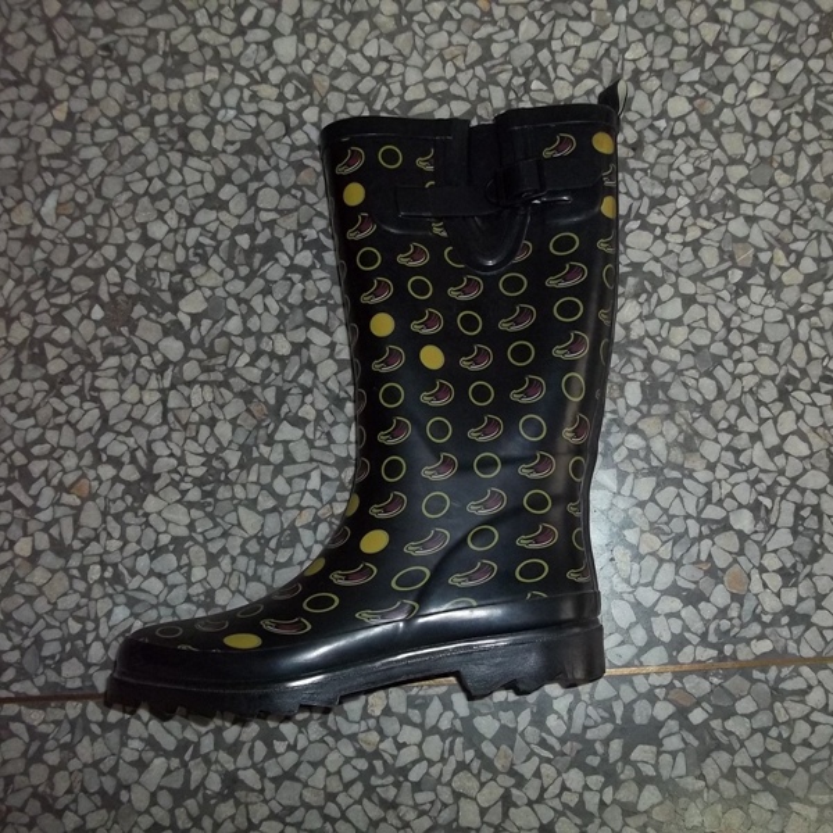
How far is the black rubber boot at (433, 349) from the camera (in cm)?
60.6
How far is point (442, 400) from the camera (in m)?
0.55
